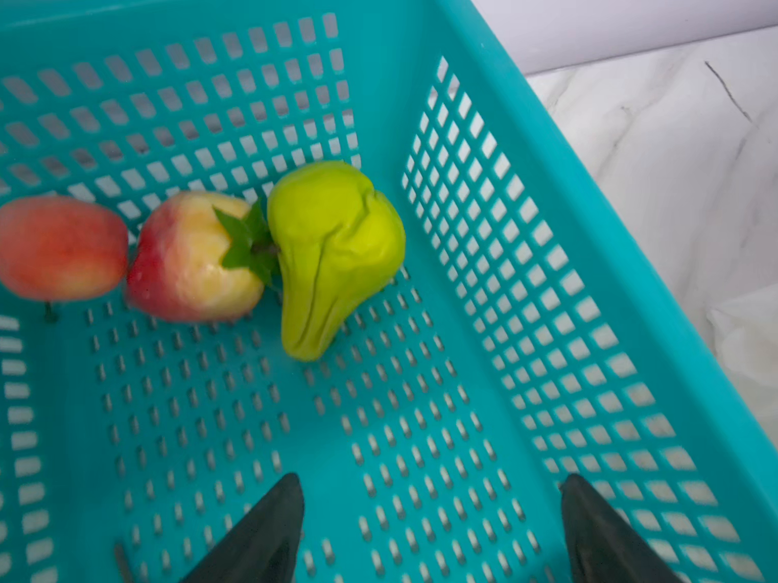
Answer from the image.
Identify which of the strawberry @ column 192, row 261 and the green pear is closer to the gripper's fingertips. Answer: green pear
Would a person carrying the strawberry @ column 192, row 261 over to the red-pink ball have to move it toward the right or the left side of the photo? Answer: left
